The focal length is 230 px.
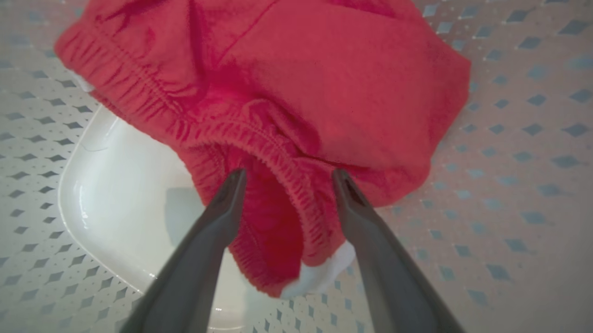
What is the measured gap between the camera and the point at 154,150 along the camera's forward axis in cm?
16.7

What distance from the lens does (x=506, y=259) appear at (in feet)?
0.25

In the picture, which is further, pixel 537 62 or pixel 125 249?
pixel 125 249

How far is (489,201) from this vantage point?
92 mm

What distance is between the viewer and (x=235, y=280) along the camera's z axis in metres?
0.18

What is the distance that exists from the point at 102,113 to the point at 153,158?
0.05 m

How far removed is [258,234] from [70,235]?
0.475 ft

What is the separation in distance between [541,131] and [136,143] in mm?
230

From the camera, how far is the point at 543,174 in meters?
0.08

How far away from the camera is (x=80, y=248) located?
0.505 feet

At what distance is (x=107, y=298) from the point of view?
144 millimetres

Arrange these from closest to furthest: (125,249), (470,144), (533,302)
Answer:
(533,302) → (470,144) → (125,249)

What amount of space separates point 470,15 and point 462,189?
0.269ft

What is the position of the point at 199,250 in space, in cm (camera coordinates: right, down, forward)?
(-2.9, 2.7, 6.7)

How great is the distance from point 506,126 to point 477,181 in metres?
0.03

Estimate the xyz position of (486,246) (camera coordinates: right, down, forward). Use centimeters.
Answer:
(7.3, 3.4, 8.4)

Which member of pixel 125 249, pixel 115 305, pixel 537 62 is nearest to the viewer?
pixel 537 62

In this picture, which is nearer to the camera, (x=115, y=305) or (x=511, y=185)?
(x=511, y=185)

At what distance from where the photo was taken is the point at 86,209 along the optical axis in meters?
0.17

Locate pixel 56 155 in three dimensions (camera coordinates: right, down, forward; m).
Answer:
(-0.166, -0.002, 0.147)

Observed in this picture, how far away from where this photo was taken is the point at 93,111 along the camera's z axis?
15.3 cm

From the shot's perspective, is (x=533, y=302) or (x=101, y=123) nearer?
(x=533, y=302)

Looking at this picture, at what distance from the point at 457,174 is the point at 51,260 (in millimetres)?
247
